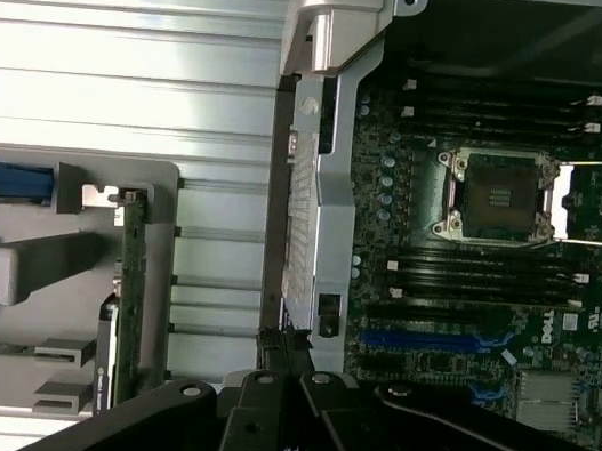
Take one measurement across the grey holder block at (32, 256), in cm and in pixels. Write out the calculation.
Real size ≈ 2.9 cm
Edges: (30, 238), (36, 289)
Apparent size = √((36 - 30)² + (289 - 238)²) = 51 px
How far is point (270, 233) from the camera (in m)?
0.352
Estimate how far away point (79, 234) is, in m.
0.336
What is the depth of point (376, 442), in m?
0.079
